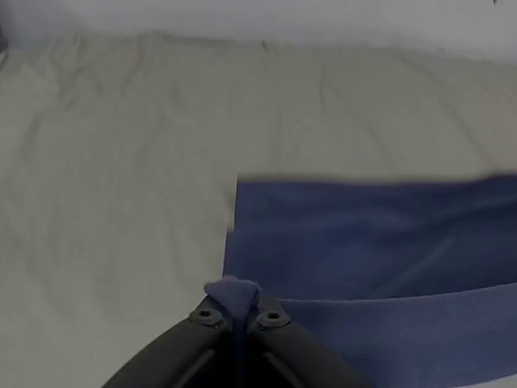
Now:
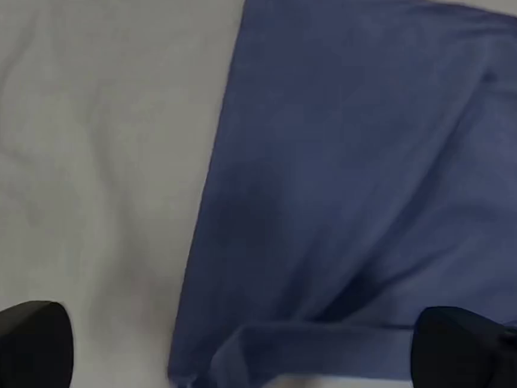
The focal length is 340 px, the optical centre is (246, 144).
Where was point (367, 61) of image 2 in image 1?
out of view
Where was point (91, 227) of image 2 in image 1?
out of view
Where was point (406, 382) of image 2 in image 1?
out of view
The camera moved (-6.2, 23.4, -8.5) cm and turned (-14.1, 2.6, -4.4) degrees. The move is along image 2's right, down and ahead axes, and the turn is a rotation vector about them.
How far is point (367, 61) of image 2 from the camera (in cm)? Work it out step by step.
Match in image 1: out of view, so can't triangulate
Depth by eye ≈ 30.4 cm
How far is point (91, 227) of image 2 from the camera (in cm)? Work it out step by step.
Match in image 1: out of view, so can't triangulate
Depth by eye ≈ 18.4 cm
